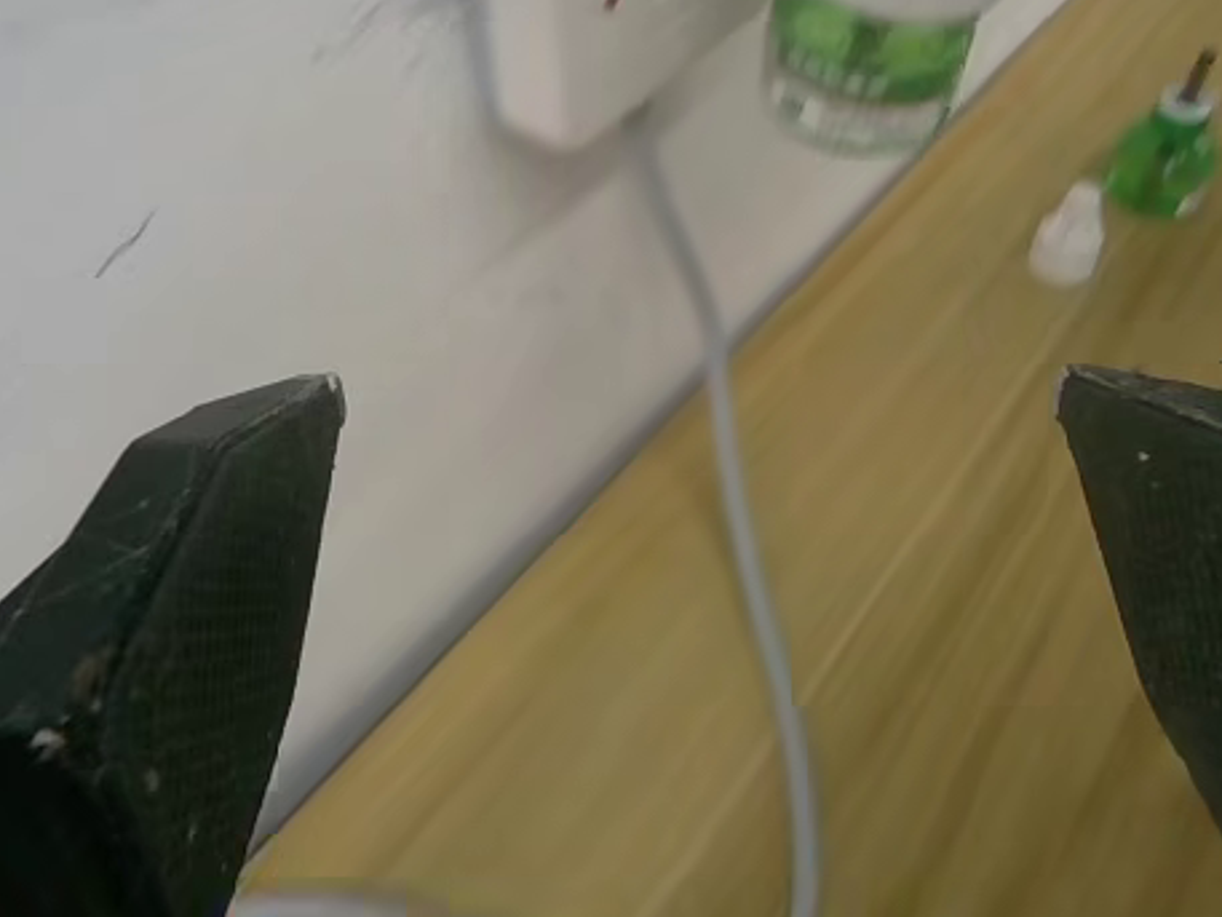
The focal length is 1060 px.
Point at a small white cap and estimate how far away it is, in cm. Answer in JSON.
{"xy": [1068, 236], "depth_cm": 44.1}
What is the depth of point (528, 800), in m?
0.318
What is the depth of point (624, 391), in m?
0.385
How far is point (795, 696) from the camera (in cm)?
33.2
